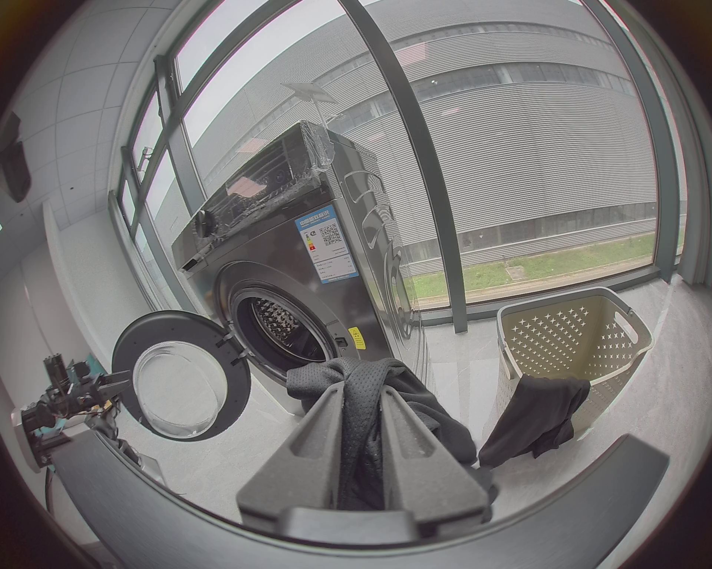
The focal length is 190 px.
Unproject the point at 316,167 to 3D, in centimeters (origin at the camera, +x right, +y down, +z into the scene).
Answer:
(-5.1, -15.0, 22.2)

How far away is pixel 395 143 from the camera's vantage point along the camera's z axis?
0.69 m

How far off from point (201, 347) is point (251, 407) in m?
0.63

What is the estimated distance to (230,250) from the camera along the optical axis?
35.0cm

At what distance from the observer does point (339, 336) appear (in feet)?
1.24

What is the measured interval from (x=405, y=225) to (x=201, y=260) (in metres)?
0.77

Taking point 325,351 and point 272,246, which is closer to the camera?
point 272,246

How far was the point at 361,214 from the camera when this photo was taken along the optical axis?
1.031 feet

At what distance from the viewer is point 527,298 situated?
2.547 ft

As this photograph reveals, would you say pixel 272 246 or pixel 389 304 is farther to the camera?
pixel 389 304

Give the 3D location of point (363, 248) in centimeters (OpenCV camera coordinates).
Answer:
(1.1, -5.4, 29.3)

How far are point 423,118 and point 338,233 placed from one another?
0.62 meters

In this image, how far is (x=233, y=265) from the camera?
383mm

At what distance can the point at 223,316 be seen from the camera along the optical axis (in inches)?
20.54

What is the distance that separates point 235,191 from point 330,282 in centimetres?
23.3

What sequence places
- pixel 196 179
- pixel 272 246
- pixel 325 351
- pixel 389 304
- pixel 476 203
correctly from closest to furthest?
1. pixel 272 246
2. pixel 389 304
3. pixel 325 351
4. pixel 476 203
5. pixel 196 179

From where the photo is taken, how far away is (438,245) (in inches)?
32.45

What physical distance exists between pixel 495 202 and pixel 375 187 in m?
0.59

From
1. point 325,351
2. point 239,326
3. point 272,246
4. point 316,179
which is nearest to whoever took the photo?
point 316,179

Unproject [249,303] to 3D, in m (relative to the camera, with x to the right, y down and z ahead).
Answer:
(-0.318, 0.059, 0.527)

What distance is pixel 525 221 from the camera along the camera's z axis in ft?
2.12

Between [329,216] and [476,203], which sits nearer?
[329,216]

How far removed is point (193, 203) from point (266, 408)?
1.46 m
